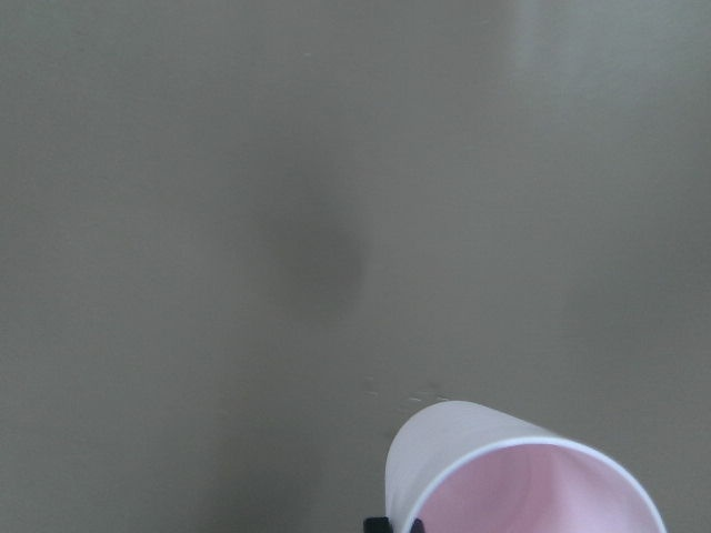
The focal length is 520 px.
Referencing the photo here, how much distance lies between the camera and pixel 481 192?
337mm

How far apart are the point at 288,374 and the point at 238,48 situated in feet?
0.692

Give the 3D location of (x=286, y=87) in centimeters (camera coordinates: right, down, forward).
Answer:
(-4.5, -11.7, 33.1)

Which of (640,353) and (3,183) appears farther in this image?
(640,353)

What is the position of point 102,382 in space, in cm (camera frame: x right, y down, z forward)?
(-16.0, 7.1, 32.6)

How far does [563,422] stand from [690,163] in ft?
0.630

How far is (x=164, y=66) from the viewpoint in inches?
12.86

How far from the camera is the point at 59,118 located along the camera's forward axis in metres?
0.324

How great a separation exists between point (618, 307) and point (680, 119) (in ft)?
0.433

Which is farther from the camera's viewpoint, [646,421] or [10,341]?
[646,421]

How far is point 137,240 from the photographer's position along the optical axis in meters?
0.327

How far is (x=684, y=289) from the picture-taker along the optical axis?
0.344m

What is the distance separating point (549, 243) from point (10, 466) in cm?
37.3

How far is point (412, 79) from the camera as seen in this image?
334mm

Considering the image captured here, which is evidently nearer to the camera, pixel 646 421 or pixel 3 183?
pixel 3 183

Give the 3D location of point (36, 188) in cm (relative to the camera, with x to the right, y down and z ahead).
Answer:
(-20.1, -5.1, 32.3)

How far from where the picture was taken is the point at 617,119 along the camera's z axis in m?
0.341

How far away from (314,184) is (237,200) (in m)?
0.050

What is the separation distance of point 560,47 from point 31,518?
0.456 m

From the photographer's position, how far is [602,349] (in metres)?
0.342

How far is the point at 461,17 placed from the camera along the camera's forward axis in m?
0.336
